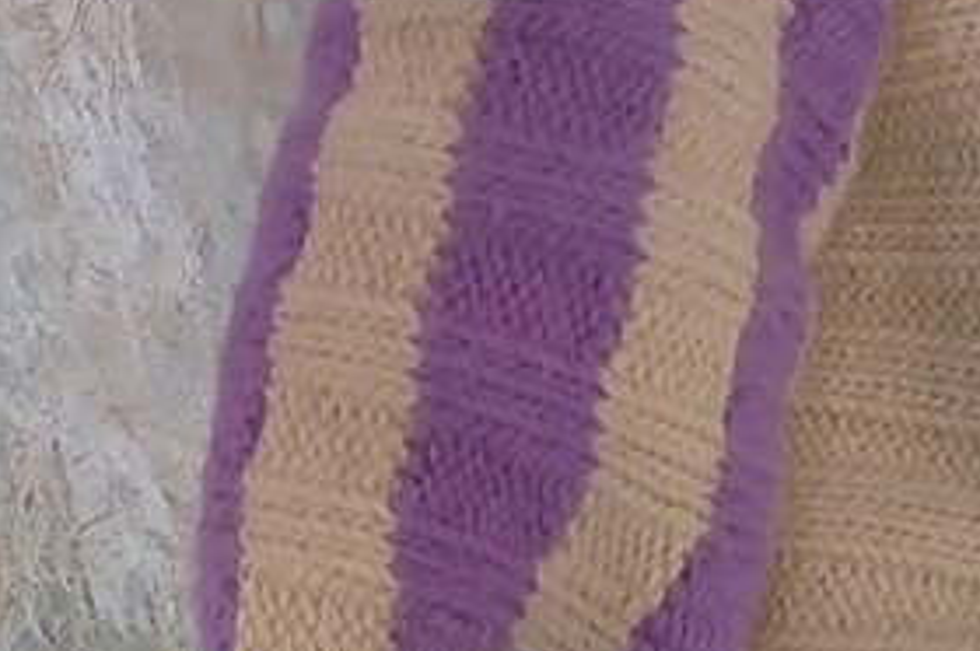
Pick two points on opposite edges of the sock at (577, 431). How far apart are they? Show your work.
Actual span ≈ 3.5 cm
Endpoints: (226, 359), (778, 473)
Apparent span = √((778 − 226)² + (473 − 359)²) = 564 px
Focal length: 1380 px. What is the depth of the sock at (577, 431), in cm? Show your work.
Distance = focal length × actual span ÷ apparent span = 1380 × 3.5 ÷ 564 = 8.6 cm
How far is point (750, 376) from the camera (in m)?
0.085
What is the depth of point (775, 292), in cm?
8.6
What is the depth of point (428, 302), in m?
0.081
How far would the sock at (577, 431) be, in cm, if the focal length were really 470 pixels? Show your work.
Distance = focal length × actual span ÷ apparent span = 470 × 3.5 ÷ 564 = 2.9 cm
